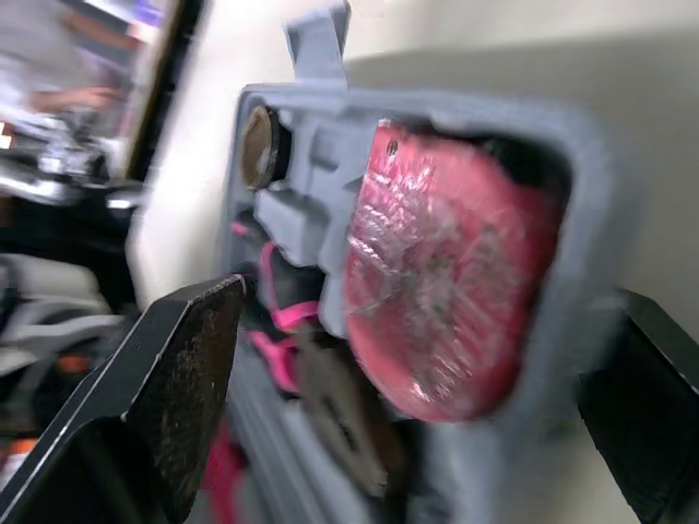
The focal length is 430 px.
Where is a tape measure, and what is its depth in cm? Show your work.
Pixel: (447, 295)
Edges: (403, 410), (477, 147)
Apparent size = sqrt((477 - 403)^2 + (410 - 147)^2) = 273 px
Actual size: about 5.2 cm
Distance = focal length * actual size / apparent size = 430 * 5.2 / 273 = 8.2 cm
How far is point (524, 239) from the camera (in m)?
0.066
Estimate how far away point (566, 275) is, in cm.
6.2
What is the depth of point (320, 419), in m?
0.124
